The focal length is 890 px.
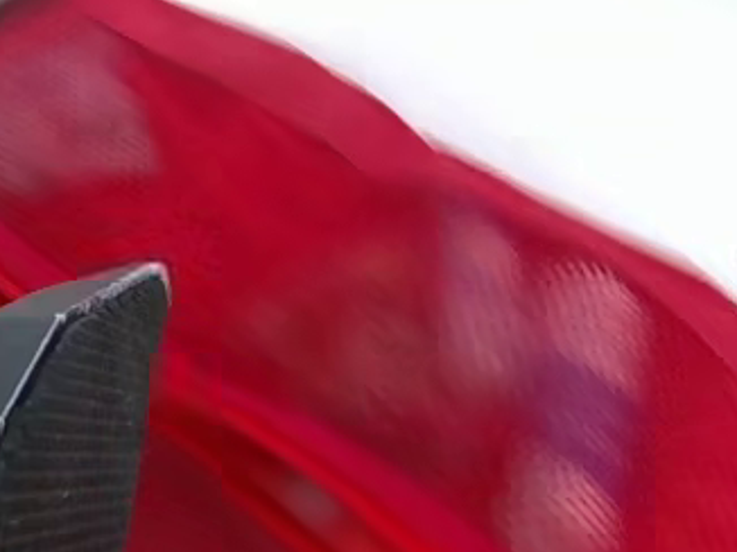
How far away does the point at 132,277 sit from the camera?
9.5 cm

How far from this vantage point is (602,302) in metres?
0.252

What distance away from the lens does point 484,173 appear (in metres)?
0.297

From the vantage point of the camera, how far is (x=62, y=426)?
0.073 metres

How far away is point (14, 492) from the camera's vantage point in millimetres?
65

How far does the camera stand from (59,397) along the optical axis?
2.85 inches

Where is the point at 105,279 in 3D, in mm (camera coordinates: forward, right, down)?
(92, -27, 0)

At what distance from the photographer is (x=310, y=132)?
296mm

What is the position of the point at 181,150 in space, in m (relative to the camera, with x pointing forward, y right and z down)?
(0.285, -0.060, -0.041)

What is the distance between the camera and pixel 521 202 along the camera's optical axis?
0.935ft

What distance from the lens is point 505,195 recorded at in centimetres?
28.5

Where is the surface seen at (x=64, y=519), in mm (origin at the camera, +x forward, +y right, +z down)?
(72, -25, 20)
